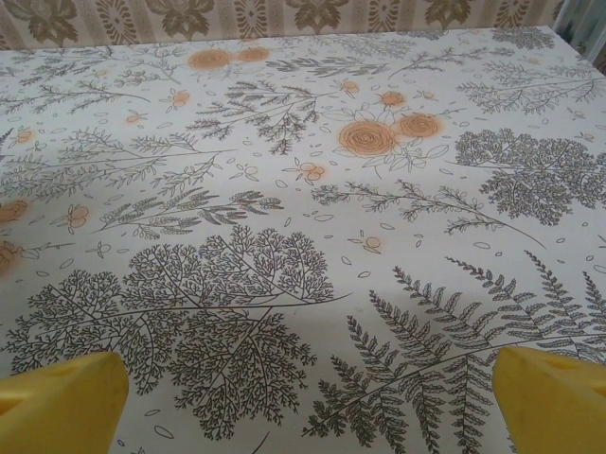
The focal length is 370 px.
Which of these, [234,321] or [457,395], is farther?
[234,321]

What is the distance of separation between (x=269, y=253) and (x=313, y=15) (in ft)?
0.921

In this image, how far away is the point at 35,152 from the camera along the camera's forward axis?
25.7cm

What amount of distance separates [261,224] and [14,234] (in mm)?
142

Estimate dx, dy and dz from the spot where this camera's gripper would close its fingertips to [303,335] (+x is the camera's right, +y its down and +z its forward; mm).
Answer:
(-2, 14, 75)

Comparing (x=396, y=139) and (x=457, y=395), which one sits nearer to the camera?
(x=457, y=395)

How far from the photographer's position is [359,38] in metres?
0.361

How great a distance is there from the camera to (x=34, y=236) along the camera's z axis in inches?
8.19

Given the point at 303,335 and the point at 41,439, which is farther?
the point at 303,335

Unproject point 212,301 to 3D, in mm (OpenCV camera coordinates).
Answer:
(-45, 36, 180)

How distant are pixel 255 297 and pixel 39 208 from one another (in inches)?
5.92

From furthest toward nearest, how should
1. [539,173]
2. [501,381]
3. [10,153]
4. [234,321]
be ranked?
[10,153] → [539,173] → [234,321] → [501,381]

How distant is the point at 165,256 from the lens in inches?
7.75

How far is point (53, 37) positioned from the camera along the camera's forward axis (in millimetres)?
358

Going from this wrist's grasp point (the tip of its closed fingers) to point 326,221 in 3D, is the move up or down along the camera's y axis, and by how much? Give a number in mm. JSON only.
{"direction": "up", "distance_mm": 38}

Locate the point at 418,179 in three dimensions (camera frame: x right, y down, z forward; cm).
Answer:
(7.1, -3.0, 23.2)

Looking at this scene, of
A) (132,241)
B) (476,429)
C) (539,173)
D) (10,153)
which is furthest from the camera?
(10,153)

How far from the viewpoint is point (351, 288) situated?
0.183 meters

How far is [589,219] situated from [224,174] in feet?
0.717

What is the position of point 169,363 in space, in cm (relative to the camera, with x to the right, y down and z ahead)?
(-5.9, 6.0, 16.1)

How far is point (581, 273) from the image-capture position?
0.187m

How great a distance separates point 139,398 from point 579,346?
19.2 centimetres

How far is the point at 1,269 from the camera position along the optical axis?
7.66 inches

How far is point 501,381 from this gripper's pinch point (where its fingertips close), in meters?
0.048

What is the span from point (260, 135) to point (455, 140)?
0.137 metres

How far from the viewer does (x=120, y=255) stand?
7.81 inches

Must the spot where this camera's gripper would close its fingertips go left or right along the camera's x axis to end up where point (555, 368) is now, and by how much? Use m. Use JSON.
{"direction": "right", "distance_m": 0.051}
